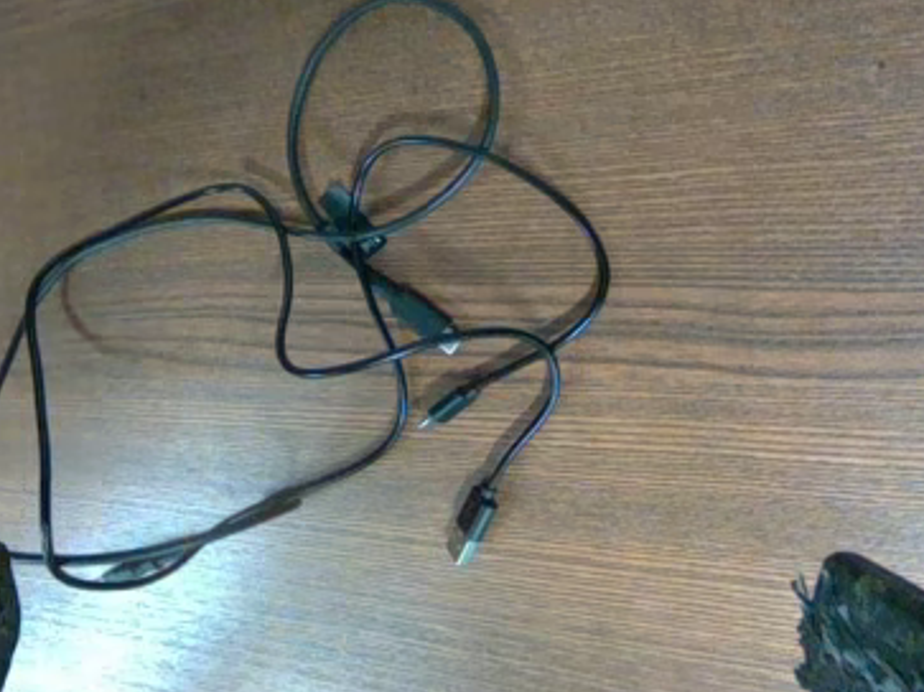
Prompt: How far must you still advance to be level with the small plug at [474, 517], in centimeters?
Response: 17.9

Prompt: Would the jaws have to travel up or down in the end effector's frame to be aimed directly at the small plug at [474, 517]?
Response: down

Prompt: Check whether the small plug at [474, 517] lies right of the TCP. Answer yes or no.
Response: yes

